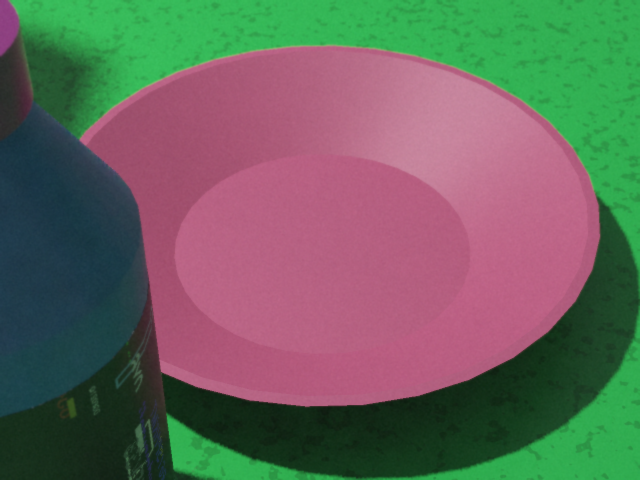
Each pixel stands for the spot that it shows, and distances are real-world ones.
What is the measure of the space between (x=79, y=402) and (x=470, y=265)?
0.152m

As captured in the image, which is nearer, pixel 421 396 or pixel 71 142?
pixel 71 142

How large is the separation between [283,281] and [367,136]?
64 millimetres

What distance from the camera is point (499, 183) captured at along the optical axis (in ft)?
1.127

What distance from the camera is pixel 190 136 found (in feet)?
1.175

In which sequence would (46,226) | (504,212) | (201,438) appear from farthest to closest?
(504,212), (201,438), (46,226)

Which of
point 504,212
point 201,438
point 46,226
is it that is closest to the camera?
point 46,226

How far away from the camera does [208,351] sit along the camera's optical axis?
0.965 feet

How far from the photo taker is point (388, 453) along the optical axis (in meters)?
0.287

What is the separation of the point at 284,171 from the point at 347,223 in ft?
0.097

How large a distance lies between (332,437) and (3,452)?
107 mm

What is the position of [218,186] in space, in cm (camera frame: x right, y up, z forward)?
(-3.0, 1.6, 35.4)

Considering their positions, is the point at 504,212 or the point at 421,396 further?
the point at 504,212

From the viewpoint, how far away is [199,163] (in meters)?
0.356

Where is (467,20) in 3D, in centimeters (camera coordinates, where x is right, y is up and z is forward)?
(5.2, 7.7, 42.9)

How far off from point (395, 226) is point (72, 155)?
157mm

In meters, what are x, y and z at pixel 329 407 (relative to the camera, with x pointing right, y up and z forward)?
(0.002, -0.041, 0.297)

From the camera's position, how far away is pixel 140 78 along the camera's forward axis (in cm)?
40.2

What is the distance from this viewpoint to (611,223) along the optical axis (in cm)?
34.8

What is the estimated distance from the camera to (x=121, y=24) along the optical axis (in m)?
0.427

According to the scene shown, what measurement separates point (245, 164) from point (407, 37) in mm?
93

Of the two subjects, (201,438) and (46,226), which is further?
(201,438)

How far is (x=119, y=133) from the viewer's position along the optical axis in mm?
348
